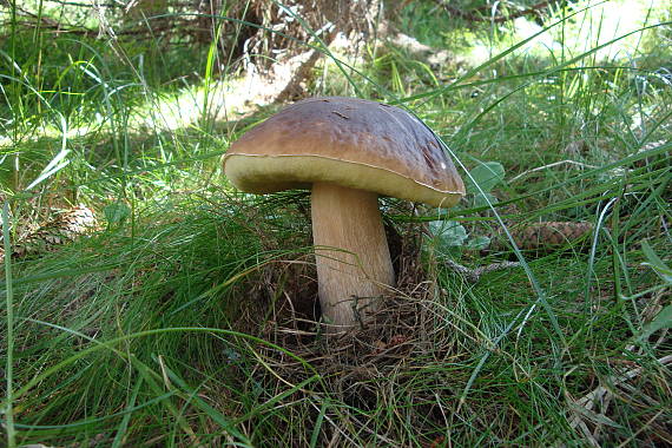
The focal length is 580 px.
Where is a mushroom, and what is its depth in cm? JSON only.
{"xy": [347, 186], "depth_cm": 35.4}
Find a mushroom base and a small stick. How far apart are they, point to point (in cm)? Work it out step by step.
Mushroom base: pixel (349, 254), depth ≈ 37.8 cm
Small stick: pixel (479, 270), depth ≈ 43.8 cm
Gap across the image ≈ 10.0 cm
Depth gap = 43.8 - 37.8 = 6.0 cm
Total distance = √(gap across the image² + depth gap²) = √(10.0² + 6.0²) = 11.7 cm
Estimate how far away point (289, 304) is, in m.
0.398
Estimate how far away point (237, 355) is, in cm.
34.6
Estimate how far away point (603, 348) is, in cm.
32.5
